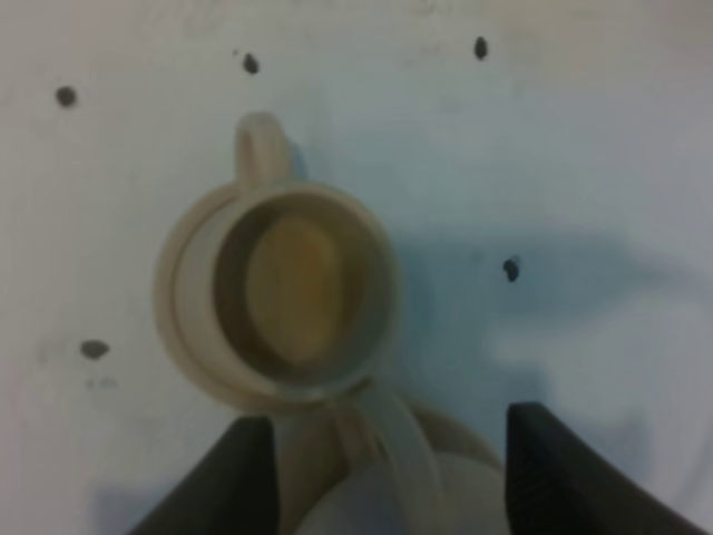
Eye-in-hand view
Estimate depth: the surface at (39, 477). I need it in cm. 18.1 centimeters
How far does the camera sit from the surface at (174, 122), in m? 0.199 meters
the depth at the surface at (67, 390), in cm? 18.4 centimeters
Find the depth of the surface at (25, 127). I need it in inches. 7.2 inches
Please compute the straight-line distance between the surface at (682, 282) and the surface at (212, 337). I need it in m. 0.203 meters
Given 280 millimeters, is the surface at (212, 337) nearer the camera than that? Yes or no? yes
